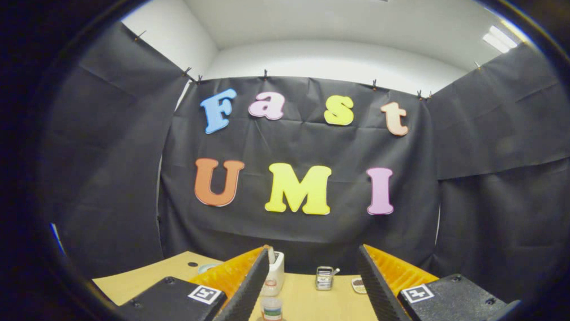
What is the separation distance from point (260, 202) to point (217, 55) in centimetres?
203.3

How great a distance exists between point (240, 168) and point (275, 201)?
30.6 centimetres

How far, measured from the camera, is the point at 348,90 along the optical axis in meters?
1.218

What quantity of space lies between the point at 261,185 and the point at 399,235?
0.845 meters

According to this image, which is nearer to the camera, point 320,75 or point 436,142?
point 436,142

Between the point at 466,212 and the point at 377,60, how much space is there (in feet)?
5.465

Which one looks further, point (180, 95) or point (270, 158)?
point (180, 95)

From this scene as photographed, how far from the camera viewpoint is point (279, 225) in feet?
3.012

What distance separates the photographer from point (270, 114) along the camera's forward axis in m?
1.212

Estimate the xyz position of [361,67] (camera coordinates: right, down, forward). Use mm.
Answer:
(635, -986, 1367)

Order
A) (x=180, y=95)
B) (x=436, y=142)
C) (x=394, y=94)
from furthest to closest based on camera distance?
(x=180, y=95)
(x=394, y=94)
(x=436, y=142)

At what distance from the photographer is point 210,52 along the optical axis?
66.99 inches

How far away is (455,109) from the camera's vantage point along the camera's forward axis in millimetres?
750

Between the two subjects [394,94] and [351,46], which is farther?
[351,46]

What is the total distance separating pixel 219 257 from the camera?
89.3cm

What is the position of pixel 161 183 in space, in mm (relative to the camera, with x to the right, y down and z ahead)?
(-905, 159, 1116)

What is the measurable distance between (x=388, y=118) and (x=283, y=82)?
32.17 inches

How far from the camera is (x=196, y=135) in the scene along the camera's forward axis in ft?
4.132

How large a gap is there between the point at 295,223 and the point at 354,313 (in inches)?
23.46

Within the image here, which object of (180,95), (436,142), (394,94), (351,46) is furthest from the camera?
(351,46)

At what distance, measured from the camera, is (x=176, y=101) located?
1.305 m

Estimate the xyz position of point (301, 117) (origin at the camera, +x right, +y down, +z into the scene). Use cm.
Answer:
(10.2, -31.9, 116.4)

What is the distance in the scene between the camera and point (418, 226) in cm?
78.4
